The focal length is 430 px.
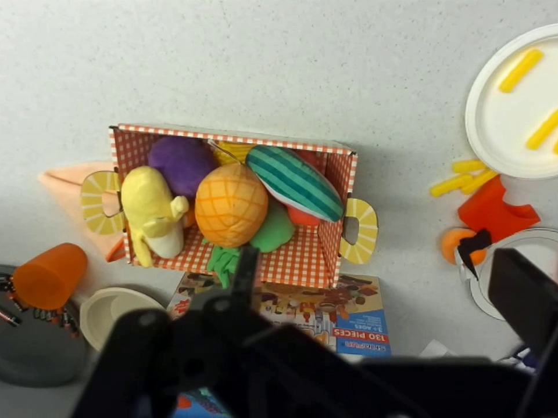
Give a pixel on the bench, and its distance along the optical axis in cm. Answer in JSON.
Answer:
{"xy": [380, 75], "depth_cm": 50.1}

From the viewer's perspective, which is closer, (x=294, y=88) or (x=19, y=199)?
(x=294, y=88)

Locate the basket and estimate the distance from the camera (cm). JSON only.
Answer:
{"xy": [300, 262], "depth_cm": 55.1}

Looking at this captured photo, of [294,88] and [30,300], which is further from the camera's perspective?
[30,300]

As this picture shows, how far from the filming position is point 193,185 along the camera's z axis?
0.496m

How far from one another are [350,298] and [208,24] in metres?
0.388

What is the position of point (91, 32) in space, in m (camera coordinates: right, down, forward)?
(-0.225, -0.213, 0.519)

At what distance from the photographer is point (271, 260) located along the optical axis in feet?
1.800

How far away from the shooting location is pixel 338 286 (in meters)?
0.598

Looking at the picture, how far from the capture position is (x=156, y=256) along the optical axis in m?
0.539

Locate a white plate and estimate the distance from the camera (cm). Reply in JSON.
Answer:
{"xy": [550, 89], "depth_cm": 48.0}

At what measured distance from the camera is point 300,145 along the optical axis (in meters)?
0.447

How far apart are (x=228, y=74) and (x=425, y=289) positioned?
0.413 m

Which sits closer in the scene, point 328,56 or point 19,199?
point 328,56

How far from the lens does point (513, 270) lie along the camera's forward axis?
0.139 meters

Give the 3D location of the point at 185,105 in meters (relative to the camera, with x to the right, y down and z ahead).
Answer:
(-0.118, -0.131, 0.545)

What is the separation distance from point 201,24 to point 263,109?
12.0 cm

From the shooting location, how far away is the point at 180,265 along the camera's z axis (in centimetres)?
53.8

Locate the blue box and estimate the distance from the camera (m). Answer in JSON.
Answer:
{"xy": [335, 307], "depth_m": 0.555}

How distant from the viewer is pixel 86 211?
483 millimetres

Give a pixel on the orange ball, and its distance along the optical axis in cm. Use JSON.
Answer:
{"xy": [231, 205], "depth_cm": 45.0}

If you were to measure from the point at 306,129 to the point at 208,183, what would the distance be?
0.154 metres
